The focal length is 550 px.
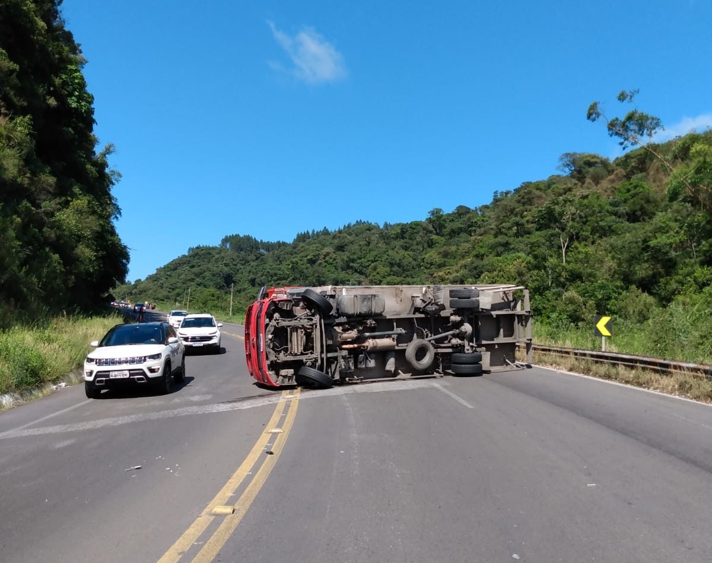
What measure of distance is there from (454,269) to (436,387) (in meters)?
54.6

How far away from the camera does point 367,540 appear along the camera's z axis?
4.49 metres

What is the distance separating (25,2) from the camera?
25953 millimetres

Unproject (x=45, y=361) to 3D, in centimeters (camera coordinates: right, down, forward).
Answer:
(-766, 199, 1369)

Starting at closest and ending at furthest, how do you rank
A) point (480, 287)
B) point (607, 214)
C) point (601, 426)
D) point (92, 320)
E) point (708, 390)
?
point (601, 426), point (708, 390), point (480, 287), point (92, 320), point (607, 214)

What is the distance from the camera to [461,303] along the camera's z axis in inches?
551

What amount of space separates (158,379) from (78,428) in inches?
119

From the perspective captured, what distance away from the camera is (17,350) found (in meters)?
12.7

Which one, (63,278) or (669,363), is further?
(63,278)

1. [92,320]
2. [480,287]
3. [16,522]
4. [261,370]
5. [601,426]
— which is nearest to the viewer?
[16,522]

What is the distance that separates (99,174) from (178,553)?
4614cm

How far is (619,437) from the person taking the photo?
25.5 ft

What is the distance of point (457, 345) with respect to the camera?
1436cm

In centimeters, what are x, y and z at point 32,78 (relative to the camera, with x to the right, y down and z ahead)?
(-1680, -1057, 2881)

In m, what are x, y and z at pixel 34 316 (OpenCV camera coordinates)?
(-11.09, 1.22, 19.09)

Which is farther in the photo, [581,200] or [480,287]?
[581,200]

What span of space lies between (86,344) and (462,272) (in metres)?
47.8

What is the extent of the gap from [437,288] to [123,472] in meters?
9.31

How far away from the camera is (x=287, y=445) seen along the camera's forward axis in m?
7.48

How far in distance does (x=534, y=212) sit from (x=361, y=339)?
63.8 meters

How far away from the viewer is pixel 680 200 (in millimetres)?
36656

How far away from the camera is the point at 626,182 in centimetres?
7394

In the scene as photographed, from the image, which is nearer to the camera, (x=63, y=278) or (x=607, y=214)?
(x=63, y=278)
